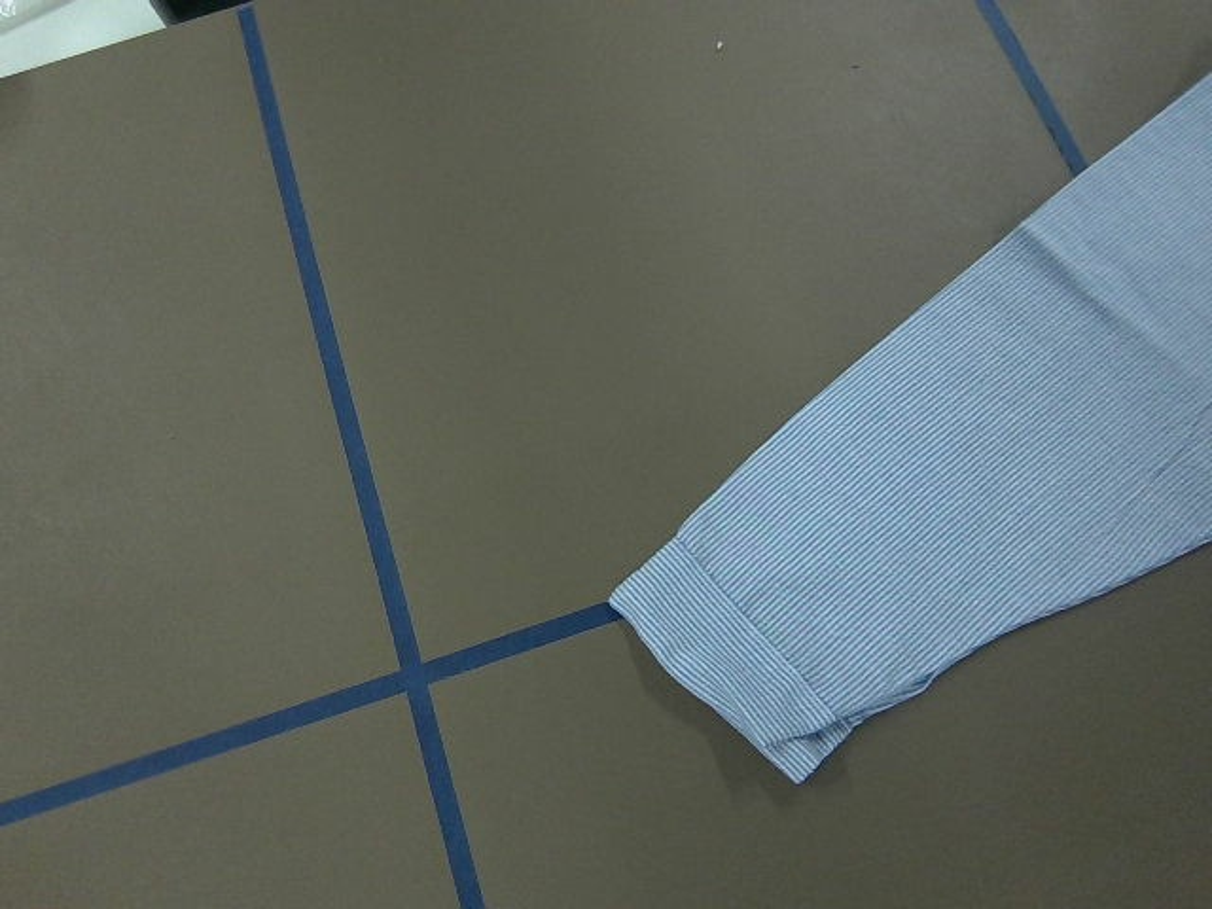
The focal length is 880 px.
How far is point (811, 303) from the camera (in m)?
0.45
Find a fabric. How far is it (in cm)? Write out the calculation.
Location: (1008, 463)
Opposite edges: (900, 328), (1117, 586)
Size in pixels = sqrt((1117 - 900)^2 + (586 - 328)^2) = 337 px
Actual size ≈ 15.6 cm
Distance from the camera = focal length * actual size / size in pixels = 880 * 15.6 / 337 = 40.7 cm
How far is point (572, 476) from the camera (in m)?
0.43
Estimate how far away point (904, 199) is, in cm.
46.2
